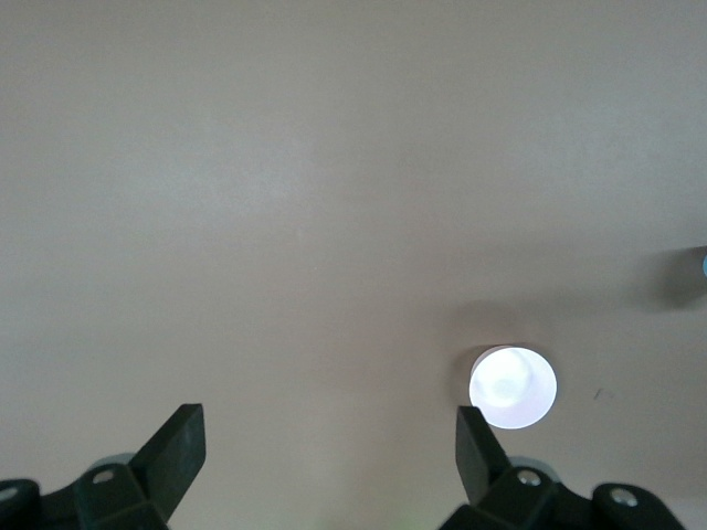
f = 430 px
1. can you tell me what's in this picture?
a black two-fingered gripper is over a plain greyish surface with a round white cup-like object near its right finger and a sliver of something blue at the right edge.
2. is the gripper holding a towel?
no, there's no towel in the gripper.
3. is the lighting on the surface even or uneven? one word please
uneven
4. Looking at this photo, what's the depth of the surface at 236,209? (in centimeters) No need to be exact. Tell me briefly.
Somewhere near 61 centimeters.
5. Depth ordering question: the surface at 535,61 in front of the surface at 137,426 relative to the camera? Reply YES or NO.
YES
6. How far does the point located at 512,387 lie from the point of view of this shot? (in centimeters) No need to be exact. Tell me briefly.
About 62 centimeters.
7. What's the z-distance of the surface at 690,332 from the camera? (in centimeters) No need to be exact. Tell me briefly.
Close to 60 centimeters.
